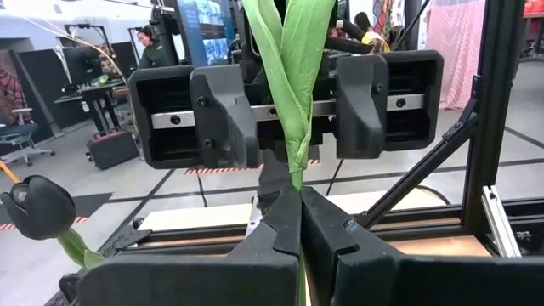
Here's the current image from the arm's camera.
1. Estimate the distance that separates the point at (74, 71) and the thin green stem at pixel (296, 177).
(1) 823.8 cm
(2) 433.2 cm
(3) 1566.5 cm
2
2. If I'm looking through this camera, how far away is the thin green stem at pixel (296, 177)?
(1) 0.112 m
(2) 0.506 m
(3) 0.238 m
1
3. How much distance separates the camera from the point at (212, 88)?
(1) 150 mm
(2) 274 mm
1
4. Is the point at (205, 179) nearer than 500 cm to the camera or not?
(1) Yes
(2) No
1
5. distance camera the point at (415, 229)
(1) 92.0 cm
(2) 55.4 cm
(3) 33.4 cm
2
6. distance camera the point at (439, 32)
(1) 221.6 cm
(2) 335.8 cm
2
